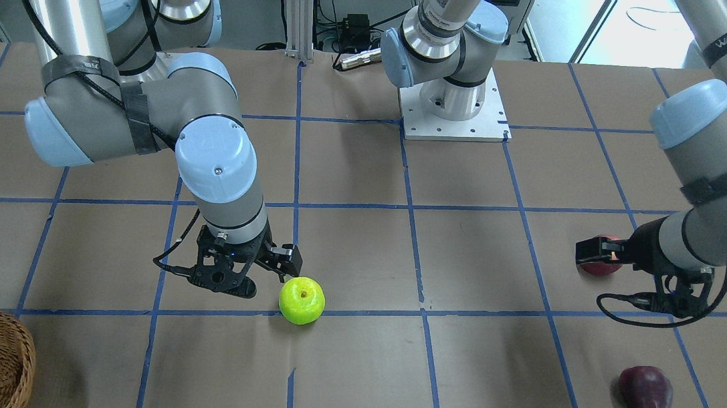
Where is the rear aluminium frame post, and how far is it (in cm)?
(299, 45), 116.0 cm
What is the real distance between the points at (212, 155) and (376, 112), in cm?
71.3
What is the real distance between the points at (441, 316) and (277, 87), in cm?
67.8
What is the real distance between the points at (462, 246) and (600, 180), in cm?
38.2
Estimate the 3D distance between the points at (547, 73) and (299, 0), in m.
0.663
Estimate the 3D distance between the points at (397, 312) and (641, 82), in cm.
94.3
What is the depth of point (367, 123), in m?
1.093
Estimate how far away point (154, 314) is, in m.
0.837
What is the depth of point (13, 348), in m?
0.770
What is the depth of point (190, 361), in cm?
80.3
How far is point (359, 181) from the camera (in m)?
1.008
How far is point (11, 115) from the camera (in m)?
1.056
